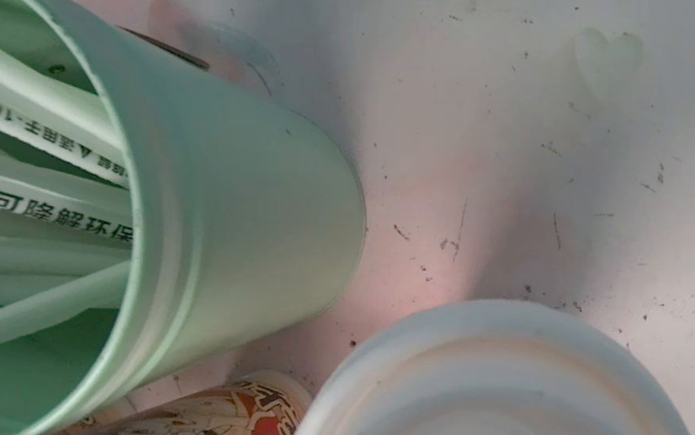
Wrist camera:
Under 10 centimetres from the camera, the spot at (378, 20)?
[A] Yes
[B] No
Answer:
B
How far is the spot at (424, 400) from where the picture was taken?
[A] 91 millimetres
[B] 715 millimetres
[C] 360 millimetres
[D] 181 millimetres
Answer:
A
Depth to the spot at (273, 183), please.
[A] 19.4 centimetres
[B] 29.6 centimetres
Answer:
A
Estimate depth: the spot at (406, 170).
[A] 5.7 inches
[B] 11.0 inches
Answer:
B
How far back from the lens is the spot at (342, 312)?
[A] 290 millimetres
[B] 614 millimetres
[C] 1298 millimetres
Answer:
A
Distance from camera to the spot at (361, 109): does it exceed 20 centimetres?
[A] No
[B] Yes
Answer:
B
